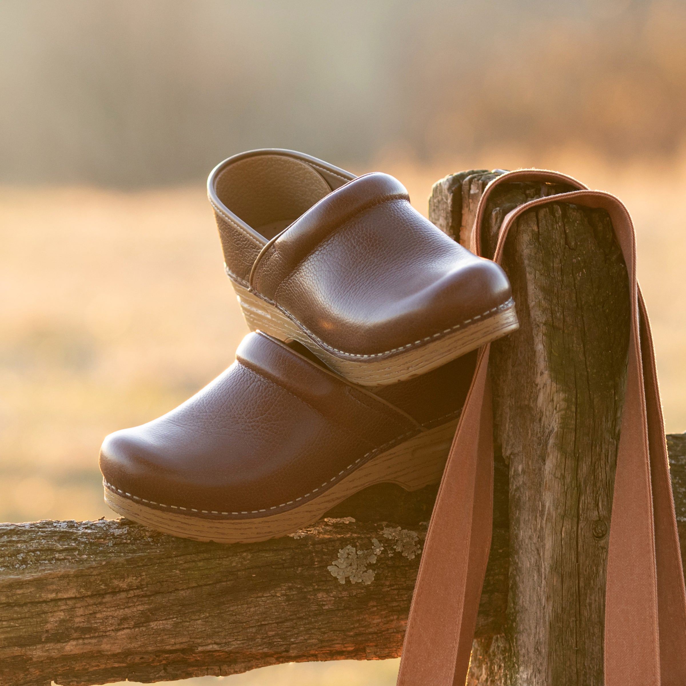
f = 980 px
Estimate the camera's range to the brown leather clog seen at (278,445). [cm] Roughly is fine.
about 63 cm
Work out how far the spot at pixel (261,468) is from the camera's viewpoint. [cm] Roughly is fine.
about 62 cm
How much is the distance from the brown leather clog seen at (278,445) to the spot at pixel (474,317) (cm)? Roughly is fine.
about 16 cm
